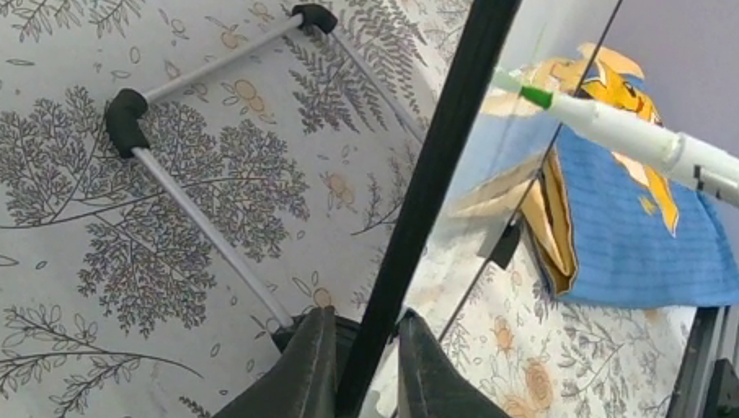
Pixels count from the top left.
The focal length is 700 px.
Q: Tell me the distance between the surface at (x=504, y=28) and the surface at (x=144, y=224).
A: 181 mm.
Q: Tell me the distance between the surface at (x=98, y=80) and the surface at (x=361, y=111).
A: 148 mm.
Q: Tell me the distance between the surface at (x=261, y=48) and the surface at (x=462, y=355).
A: 179 mm.
Q: Depth to the surface at (x=361, y=111), please.
A: 367 mm.
Q: Between the surface at (x=462, y=355) and the surface at (x=144, y=224), what's closest to the camera?
A: The surface at (x=144, y=224).
